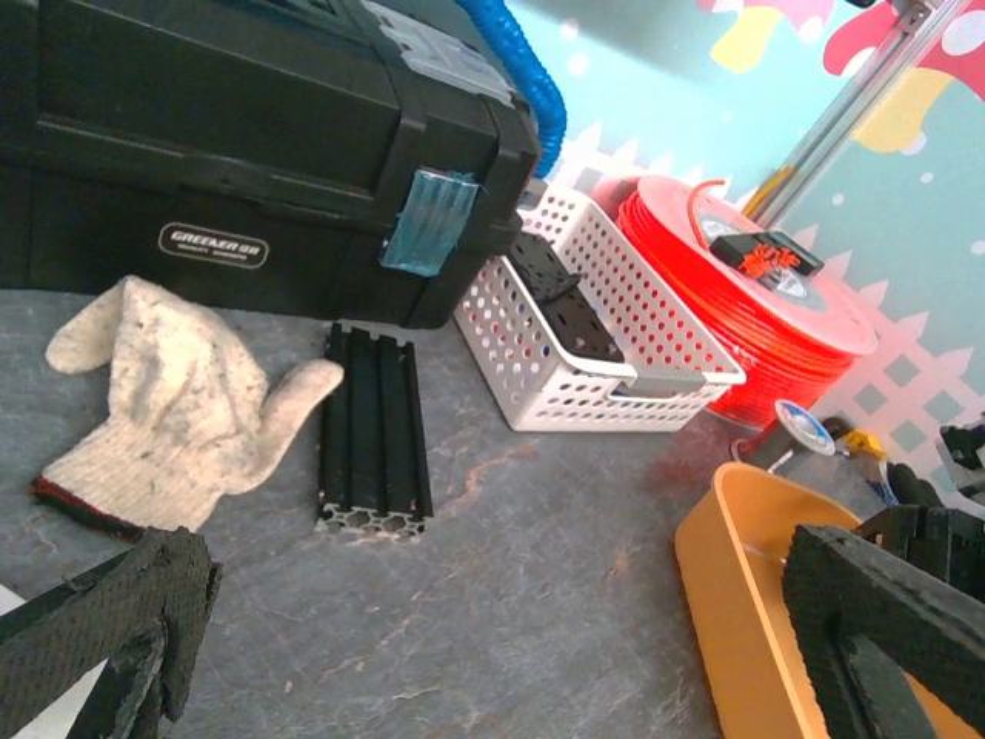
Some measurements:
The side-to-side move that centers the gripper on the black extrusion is eight centimetres left.
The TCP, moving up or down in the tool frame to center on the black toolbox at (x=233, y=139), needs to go five centimetres up.
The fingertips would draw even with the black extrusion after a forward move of twenty-four centimetres.
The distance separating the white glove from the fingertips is twenty-seven centimetres.
